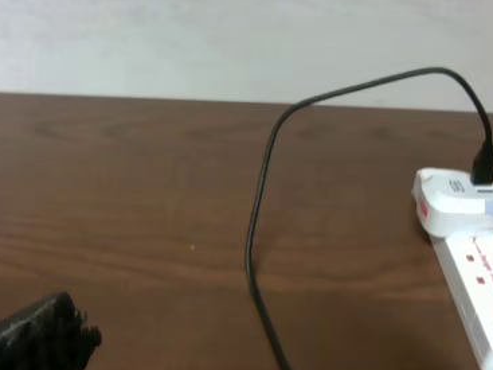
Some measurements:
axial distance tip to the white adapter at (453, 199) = 8.7 inches
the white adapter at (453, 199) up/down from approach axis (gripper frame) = down by 3.4 inches
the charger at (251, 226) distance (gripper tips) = 10.5 inches
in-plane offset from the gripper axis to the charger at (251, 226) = left by 1.3 inches, then down by 4.7 inches
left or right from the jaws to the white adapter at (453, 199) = right
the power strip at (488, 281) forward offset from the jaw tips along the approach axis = 6.7 inches
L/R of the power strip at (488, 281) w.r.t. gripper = right
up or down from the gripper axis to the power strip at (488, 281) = down
